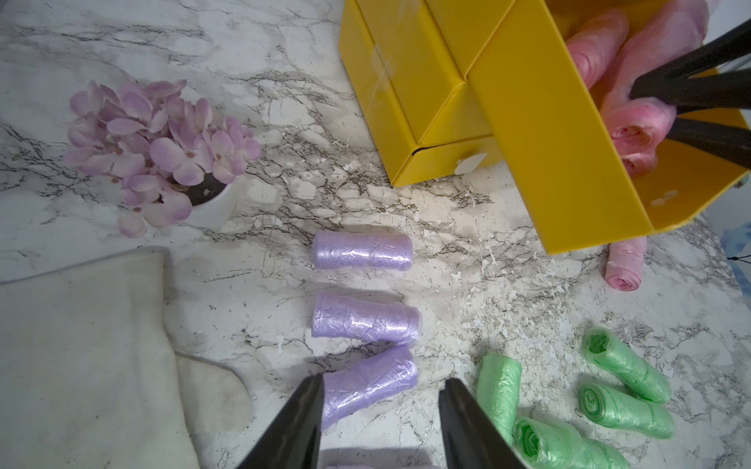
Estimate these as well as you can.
true length of the purple roll @ (340, 249): 10 cm
the pink roll @ (624, 267) to the purple roll @ (340, 249) straight line: 39 cm
